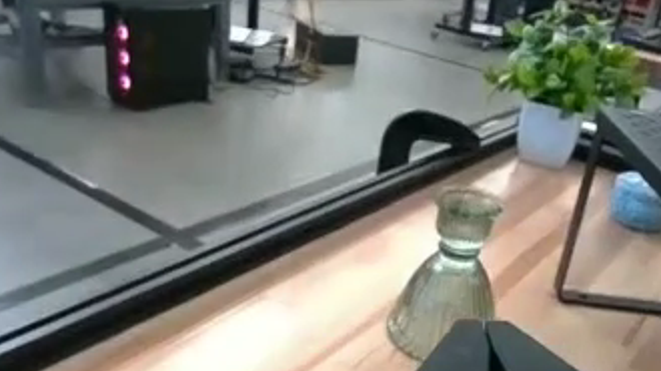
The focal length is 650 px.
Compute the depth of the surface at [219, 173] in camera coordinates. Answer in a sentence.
The depth is 9.4 feet.
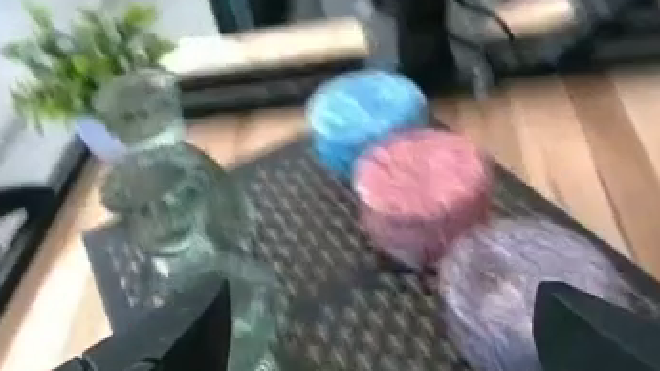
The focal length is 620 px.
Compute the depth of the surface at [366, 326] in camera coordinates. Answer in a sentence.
The depth is 0.9 feet.
